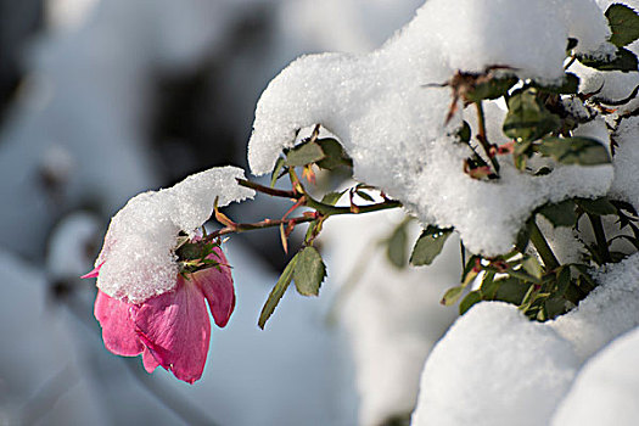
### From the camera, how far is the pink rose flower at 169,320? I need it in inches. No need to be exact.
16

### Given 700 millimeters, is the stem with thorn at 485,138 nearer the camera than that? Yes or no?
Yes.

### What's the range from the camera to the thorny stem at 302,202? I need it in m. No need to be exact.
0.40

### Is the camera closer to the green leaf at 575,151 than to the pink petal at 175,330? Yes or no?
Yes.

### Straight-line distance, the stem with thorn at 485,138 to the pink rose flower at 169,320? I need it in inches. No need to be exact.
6

